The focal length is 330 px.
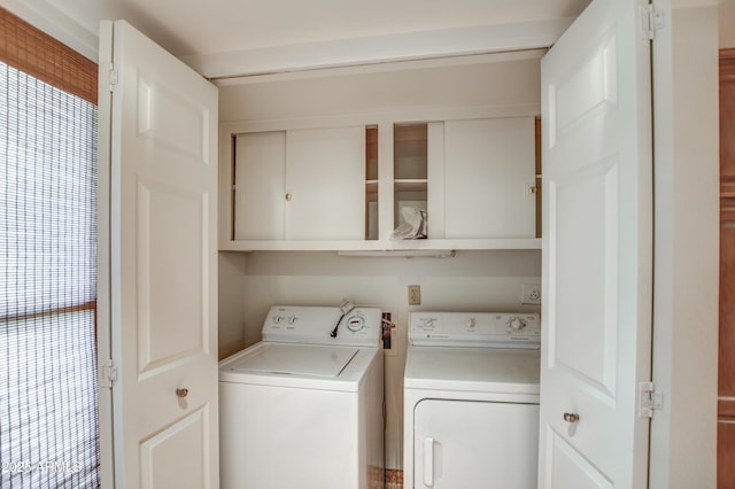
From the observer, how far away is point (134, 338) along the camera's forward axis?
1047mm

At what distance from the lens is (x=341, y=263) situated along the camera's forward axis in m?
2.21

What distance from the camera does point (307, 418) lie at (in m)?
1.43

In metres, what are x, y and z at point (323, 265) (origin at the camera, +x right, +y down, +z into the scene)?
(-0.30, 0.14, 2.23)

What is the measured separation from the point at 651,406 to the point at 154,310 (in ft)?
4.83

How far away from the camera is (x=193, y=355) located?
1323mm

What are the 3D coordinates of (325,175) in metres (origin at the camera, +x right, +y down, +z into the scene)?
(-0.25, -0.41, 1.94)

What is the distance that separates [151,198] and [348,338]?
1309mm

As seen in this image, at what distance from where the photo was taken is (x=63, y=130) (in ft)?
3.69

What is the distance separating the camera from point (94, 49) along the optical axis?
120cm

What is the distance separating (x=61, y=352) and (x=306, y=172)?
1.35 meters

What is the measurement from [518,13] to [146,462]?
202 centimetres

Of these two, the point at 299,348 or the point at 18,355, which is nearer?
the point at 18,355

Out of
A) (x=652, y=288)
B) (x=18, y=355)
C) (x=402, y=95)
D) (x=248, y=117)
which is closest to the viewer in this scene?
(x=652, y=288)

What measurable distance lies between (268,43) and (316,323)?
1.51m

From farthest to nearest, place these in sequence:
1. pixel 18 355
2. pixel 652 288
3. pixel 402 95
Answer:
1. pixel 402 95
2. pixel 18 355
3. pixel 652 288

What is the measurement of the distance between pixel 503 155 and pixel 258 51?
4.27 ft

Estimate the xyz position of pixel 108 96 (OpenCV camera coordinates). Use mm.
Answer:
(-801, -456, 1013)

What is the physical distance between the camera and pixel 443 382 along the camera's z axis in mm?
1410

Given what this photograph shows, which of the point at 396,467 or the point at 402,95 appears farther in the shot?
the point at 396,467

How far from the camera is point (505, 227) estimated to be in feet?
5.80

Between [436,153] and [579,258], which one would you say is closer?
[579,258]

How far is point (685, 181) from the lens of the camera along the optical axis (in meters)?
0.84
